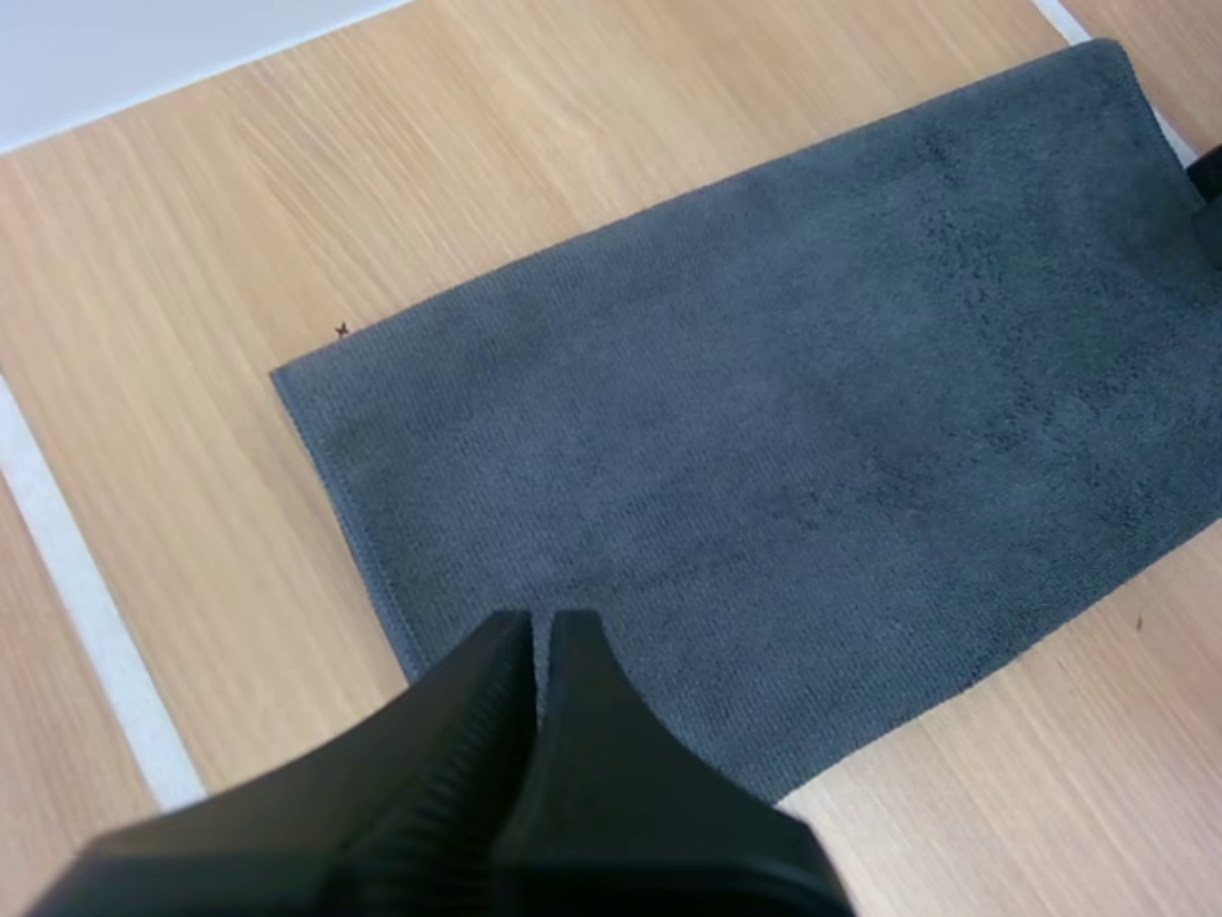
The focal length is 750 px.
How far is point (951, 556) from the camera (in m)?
0.25
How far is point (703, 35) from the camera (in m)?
0.30
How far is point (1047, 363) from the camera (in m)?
0.27
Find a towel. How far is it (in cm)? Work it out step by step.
Location: (802, 442)
Opposite edges: (692, 193), (924, 709)
Apparent size = √((924 - 692)² + (709 - 193)²) = 566 px
True size ≈ 19.6 cm
Depth = focal length × true size / apparent size = 750 × 19.6 / 566 = 26.0 cm
